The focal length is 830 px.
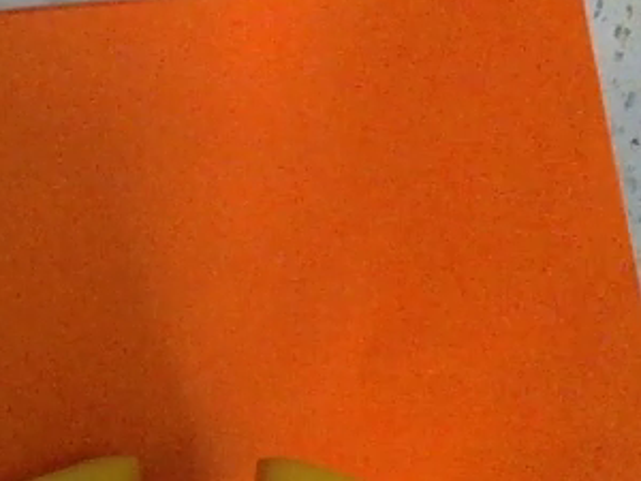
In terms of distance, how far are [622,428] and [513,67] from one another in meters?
0.06

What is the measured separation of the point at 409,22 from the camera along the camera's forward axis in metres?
0.11

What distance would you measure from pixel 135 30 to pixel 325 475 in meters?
0.05

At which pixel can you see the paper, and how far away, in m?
[184, 242], 0.090 m

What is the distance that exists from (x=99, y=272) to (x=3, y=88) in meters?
0.02

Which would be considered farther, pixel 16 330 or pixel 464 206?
pixel 464 206

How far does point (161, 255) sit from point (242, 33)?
0.03 m

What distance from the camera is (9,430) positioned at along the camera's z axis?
0.08 m

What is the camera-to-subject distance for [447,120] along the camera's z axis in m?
0.12

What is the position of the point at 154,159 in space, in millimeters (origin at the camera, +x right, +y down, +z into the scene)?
(-17, -9, 86)

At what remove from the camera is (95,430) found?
0.282 feet

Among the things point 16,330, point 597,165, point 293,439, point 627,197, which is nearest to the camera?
point 16,330

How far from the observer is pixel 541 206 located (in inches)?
5.05

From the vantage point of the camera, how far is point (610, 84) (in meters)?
0.15

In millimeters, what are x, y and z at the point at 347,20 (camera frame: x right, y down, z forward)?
(3, -27, 102)

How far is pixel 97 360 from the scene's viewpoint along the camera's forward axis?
0.09 metres

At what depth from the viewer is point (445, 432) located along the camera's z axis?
0.12m
